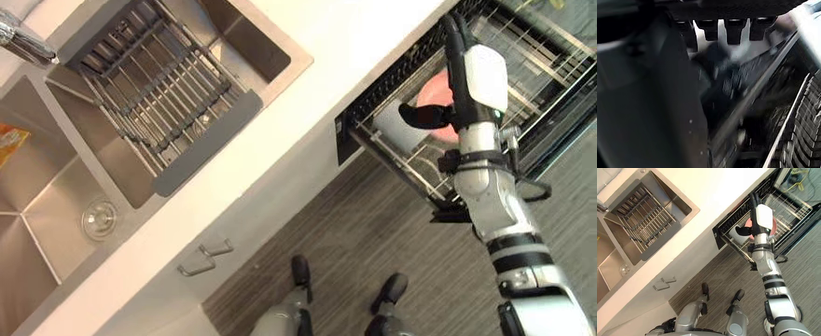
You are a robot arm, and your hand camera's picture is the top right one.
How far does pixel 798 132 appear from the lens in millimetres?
398

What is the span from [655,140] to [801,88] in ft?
1.58

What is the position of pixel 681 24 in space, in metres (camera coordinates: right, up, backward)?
(-0.014, 0.030, -0.091)

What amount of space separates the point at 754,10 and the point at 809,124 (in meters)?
0.44

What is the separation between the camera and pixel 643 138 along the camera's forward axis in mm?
63

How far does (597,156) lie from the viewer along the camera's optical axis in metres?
0.17

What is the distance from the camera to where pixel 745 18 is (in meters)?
0.08

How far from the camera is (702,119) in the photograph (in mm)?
87

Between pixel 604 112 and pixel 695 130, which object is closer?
pixel 604 112

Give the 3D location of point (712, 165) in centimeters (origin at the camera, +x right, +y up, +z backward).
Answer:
(0.2, -4.7, -10.8)

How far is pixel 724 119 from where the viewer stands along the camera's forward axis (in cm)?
27.9

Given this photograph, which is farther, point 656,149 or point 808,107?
point 808,107

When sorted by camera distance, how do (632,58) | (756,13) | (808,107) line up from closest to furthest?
(632,58) → (756,13) → (808,107)

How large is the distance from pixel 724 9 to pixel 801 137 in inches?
16.24

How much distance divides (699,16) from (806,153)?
1.359 ft

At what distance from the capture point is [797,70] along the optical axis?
0.48m

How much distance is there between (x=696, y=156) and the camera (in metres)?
0.08

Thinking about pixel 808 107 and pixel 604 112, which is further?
pixel 808 107

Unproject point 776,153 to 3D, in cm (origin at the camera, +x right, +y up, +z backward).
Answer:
(12.7, -12.9, -34.1)

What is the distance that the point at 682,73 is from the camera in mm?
68

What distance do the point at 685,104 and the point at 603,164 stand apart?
15.1 cm

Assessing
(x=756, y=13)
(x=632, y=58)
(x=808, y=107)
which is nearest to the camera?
(x=632, y=58)
